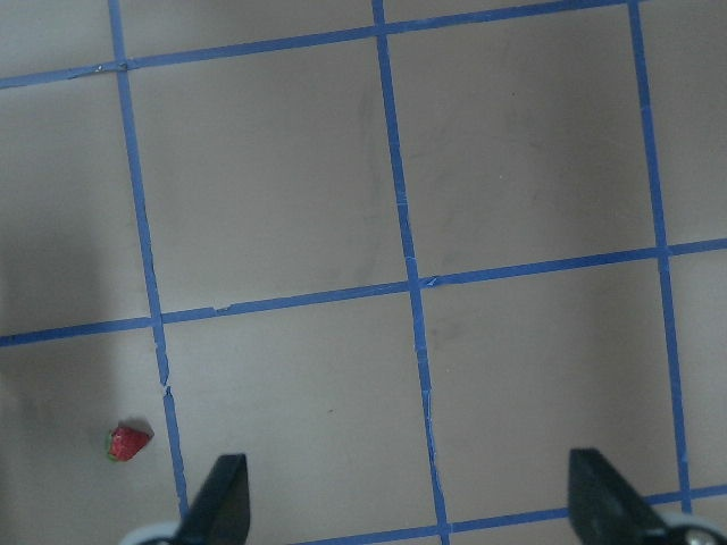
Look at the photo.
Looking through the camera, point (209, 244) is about 49.1 cm away.
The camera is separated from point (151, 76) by 48.3 cm.
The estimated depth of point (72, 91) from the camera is 48.3 cm.
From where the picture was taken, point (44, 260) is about 49.0 cm away.
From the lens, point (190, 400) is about 49.8 cm away.
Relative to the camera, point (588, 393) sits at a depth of 50.0 cm.
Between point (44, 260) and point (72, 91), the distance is 15.8 cm.
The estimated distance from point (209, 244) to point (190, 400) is 14.8 cm.
